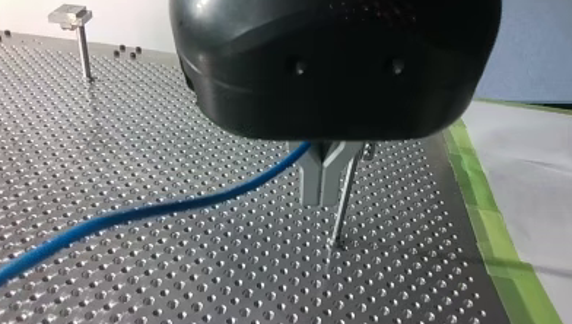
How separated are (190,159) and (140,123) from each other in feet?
0.372

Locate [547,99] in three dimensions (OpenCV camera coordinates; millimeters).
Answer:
(496, -117, 846)

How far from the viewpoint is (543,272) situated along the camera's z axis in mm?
452

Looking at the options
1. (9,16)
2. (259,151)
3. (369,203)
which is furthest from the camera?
(9,16)

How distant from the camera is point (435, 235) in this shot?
482 mm

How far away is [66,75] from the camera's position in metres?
0.707

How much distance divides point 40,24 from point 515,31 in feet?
3.693

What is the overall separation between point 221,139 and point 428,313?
1.117 ft

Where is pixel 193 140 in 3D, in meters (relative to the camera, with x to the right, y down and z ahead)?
(-0.122, -0.028, 0.587)

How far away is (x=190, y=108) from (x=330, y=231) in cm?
31.2

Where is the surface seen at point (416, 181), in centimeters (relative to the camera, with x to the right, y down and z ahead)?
(16.7, 2.5, 56.6)

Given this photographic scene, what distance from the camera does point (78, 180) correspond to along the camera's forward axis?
1.610 ft

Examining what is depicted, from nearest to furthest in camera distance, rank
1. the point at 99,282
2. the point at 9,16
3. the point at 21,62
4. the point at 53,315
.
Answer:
the point at 53,315, the point at 99,282, the point at 21,62, the point at 9,16

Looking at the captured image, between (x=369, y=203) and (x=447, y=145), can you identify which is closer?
(x=369, y=203)

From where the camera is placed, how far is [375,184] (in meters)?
0.548

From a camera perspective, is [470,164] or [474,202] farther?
[470,164]

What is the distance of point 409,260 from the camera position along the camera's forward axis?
1.448 feet

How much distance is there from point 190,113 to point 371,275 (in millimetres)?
365

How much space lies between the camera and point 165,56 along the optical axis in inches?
32.30

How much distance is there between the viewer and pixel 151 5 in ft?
3.668

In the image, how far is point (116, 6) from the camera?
111.3cm

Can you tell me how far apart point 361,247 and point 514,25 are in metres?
0.816

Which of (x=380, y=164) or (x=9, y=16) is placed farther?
(x=9, y=16)
